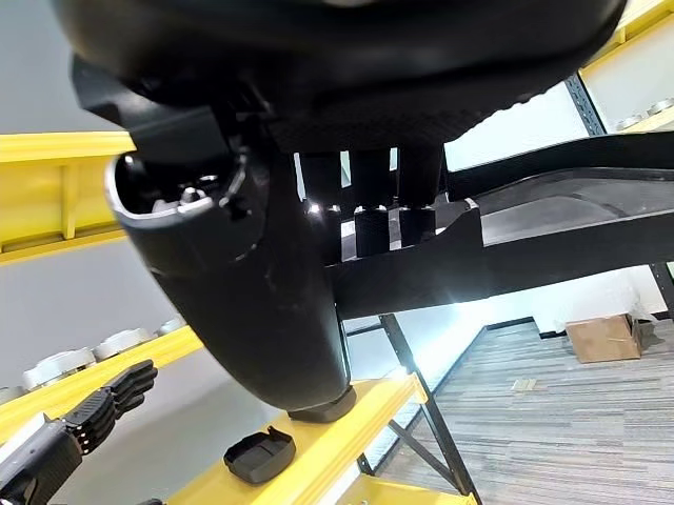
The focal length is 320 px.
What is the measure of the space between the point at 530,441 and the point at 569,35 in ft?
5.853

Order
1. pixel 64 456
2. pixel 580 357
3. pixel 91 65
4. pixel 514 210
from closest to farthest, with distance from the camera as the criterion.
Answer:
pixel 91 65
pixel 514 210
pixel 64 456
pixel 580 357

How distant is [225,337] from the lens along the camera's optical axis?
6.5cm

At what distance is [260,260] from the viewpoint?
5.7 centimetres

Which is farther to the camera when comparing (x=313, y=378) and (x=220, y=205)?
(x=313, y=378)

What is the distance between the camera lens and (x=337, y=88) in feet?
0.164

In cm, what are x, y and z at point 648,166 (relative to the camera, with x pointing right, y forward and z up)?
(15.5, 15.6, 4.6)

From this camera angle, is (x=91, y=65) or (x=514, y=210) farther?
(x=514, y=210)

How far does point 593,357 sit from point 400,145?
2.052 m

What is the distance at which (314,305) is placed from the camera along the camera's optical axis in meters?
0.068

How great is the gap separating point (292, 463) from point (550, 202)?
0.710m

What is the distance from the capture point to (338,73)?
0.048m

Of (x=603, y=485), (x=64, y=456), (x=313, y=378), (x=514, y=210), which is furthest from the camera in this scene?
(x=603, y=485)

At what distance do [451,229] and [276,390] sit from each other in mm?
64

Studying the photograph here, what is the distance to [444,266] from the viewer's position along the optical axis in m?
0.094

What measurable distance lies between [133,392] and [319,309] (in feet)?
1.347

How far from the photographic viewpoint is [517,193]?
17.9 centimetres

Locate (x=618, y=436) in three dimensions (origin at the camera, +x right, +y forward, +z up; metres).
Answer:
(1.078, 1.191, -0.668)

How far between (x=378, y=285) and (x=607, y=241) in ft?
0.222

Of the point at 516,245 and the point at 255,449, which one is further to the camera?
the point at 255,449

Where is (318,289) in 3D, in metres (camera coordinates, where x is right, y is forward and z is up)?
(-0.004, 0.070, -0.006)

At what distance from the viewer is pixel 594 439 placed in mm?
1234

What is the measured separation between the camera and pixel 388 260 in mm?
93
